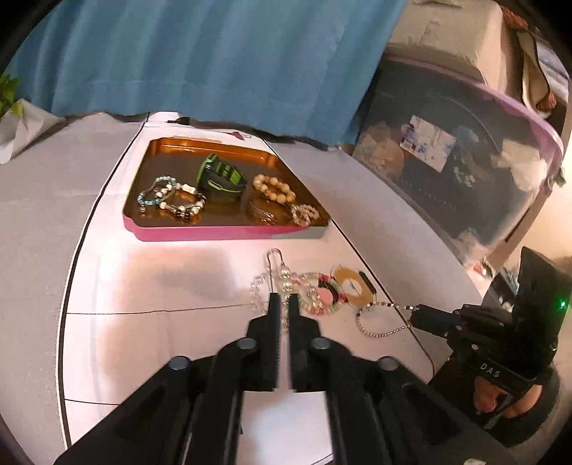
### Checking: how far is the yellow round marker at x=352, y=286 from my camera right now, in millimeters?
228

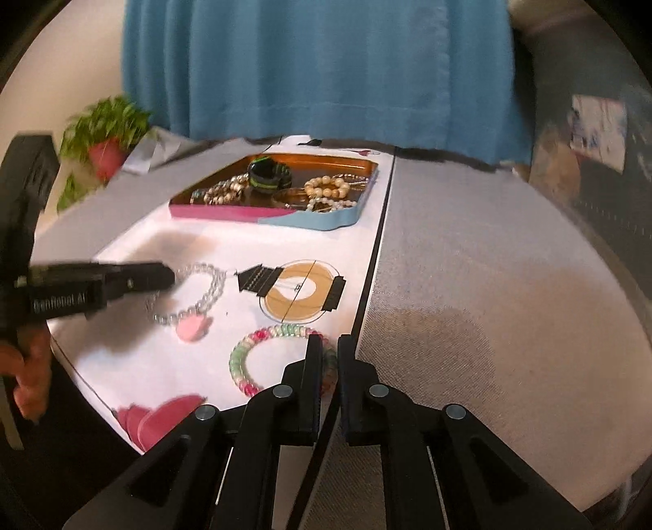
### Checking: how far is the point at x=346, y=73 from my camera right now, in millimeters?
427

